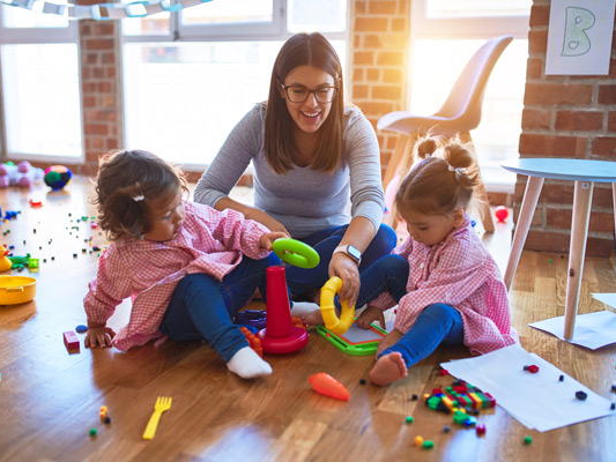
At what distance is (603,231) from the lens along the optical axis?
96.7 inches

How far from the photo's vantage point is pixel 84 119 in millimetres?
4405

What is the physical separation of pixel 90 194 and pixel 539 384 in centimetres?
298

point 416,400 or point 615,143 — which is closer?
point 416,400

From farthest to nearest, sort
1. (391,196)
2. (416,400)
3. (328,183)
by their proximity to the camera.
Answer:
(391,196) → (328,183) → (416,400)

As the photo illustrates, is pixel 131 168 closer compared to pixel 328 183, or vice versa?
pixel 131 168

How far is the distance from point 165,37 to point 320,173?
267 cm

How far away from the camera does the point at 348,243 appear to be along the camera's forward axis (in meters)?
1.58

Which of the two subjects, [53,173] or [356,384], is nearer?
[356,384]

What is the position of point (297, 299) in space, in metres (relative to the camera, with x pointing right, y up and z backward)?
(-0.03, -0.21, -1.89)

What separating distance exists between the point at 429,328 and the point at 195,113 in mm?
3184

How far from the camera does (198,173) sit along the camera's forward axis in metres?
4.23

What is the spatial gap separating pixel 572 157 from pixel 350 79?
61.0 inches

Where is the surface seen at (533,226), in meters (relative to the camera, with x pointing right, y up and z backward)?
(0.91, 0.02, -2.55)

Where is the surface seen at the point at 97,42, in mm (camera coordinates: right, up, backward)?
(-1416, 1272, -4239)

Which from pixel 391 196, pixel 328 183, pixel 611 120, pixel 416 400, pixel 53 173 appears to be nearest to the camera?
pixel 416 400

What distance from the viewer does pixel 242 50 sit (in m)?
4.01

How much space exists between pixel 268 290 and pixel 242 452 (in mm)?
462

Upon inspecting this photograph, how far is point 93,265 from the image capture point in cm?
226

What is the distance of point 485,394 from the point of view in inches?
50.7

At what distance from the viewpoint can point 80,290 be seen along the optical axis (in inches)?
77.9

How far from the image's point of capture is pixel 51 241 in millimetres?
2574

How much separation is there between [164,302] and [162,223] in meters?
0.19
